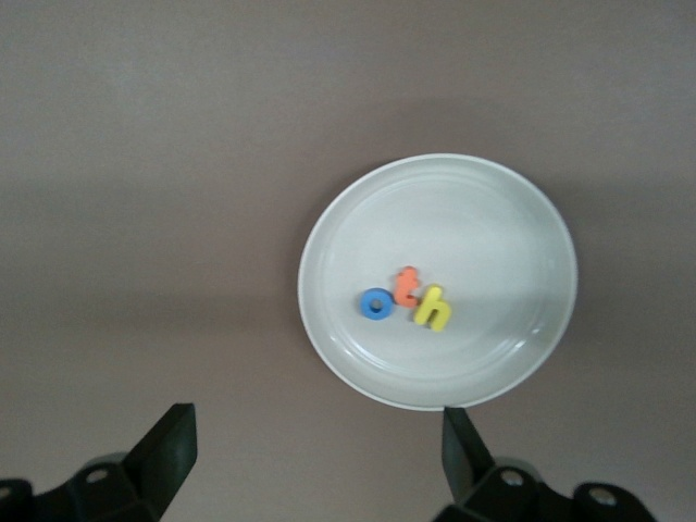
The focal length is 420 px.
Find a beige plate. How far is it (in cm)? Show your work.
Position in the image: (489, 218)
Edge pixels: (297, 299), (576, 264)
Size in pixels = sqrt((576 - 297)^2 + (299 - 264)^2) = 281 px
Real size ≈ 19.8 cm
Depth = focal length * real size / size in pixels = 420 * 19.8 / 281 = 29.6 cm
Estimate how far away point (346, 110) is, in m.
0.29
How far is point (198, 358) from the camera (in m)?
0.36
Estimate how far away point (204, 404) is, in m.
0.37
